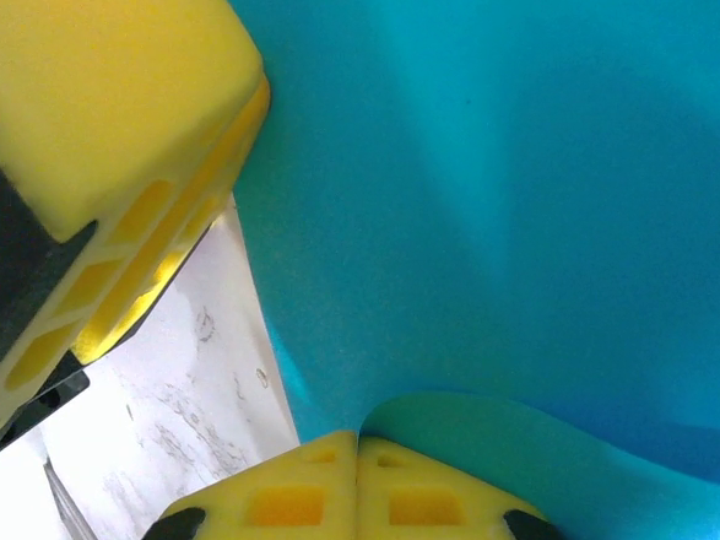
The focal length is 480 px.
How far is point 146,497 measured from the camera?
0.793 feet

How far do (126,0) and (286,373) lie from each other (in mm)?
76

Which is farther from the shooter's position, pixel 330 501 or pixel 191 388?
pixel 191 388

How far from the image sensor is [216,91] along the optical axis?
0.061 meters

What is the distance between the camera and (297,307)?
97 millimetres

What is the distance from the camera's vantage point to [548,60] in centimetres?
5.1

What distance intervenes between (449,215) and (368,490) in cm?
4.0

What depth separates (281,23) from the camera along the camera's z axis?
0.252 ft

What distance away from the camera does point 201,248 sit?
4.73 inches

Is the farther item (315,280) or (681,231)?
(315,280)

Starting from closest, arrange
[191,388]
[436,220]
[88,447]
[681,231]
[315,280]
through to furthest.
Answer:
[681,231] → [436,220] → [315,280] → [191,388] → [88,447]

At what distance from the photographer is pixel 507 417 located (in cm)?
6.7

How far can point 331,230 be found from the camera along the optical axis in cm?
8.3

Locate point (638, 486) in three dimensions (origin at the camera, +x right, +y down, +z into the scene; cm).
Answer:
(3.3, 2.5, 5.6)

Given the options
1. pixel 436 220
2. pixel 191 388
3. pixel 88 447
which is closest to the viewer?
pixel 436 220

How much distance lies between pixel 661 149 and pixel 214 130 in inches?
2.01

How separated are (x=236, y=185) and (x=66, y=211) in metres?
0.055

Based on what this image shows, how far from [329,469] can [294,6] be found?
72 mm

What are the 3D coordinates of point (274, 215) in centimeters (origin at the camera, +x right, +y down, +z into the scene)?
(-1.7, -1.1, 9.3)

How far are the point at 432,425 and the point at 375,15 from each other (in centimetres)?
6.1

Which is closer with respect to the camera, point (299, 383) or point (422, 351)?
point (422, 351)

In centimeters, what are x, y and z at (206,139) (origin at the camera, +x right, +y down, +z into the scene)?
(-2.0, -1.7, 6.2)

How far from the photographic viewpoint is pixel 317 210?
84 millimetres
